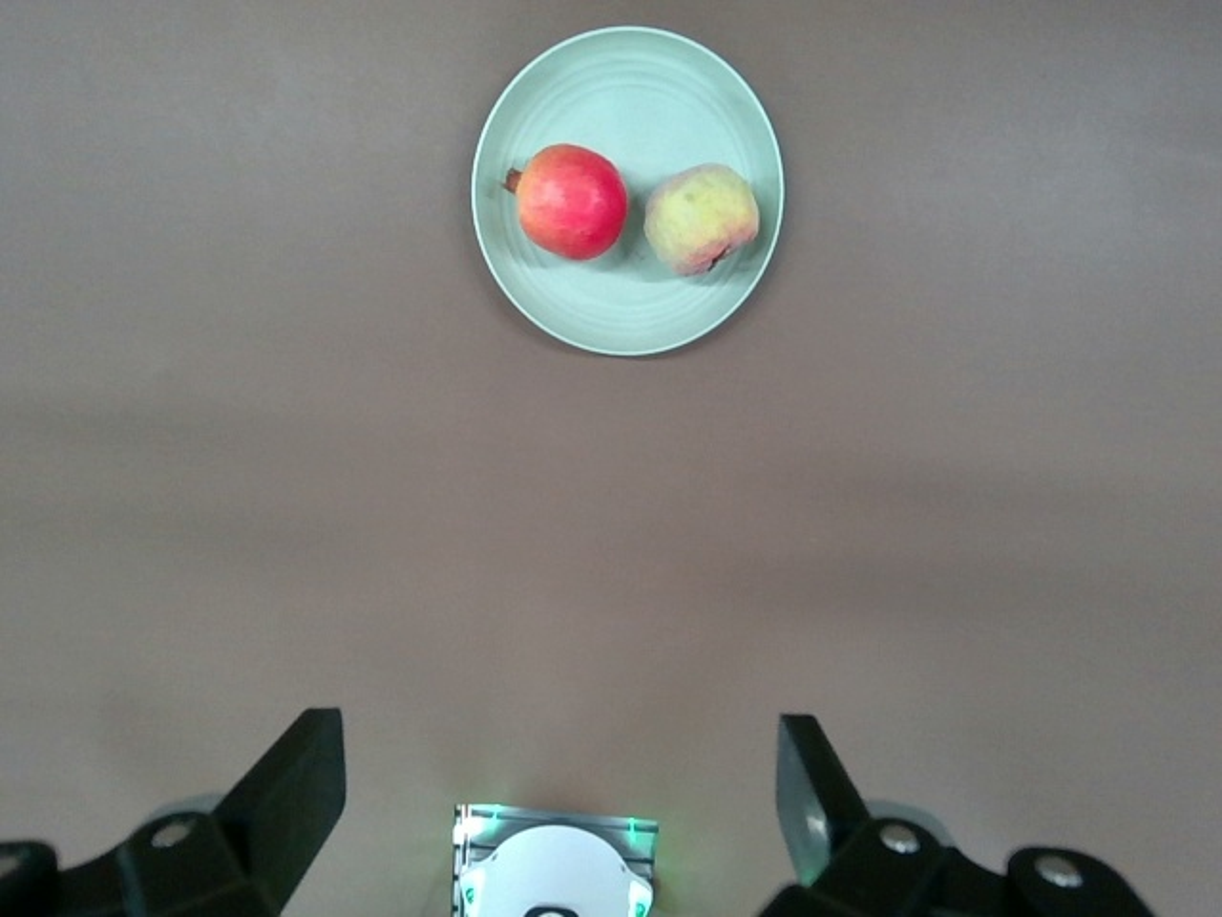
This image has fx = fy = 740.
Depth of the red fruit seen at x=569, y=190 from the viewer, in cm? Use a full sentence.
The red fruit seen at x=569, y=190 sits 48.5 centimetres from the camera.
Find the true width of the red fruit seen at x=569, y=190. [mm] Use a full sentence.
Width-wise, the red fruit seen at x=569, y=190 comes in at 74 millimetres.
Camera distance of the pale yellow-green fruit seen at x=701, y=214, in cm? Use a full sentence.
From the lens, the pale yellow-green fruit seen at x=701, y=214 is about 49.0 centimetres away.
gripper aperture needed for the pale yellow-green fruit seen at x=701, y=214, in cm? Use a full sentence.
In reality, the pale yellow-green fruit seen at x=701, y=214 is 7.6 centimetres wide.
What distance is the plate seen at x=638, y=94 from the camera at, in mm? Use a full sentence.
The distance from the camera to the plate seen at x=638, y=94 is 535 millimetres.
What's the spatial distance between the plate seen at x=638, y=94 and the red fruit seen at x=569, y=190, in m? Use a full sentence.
A straight line from the plate seen at x=638, y=94 to the red fruit seen at x=569, y=190 would be 0.112 metres long.
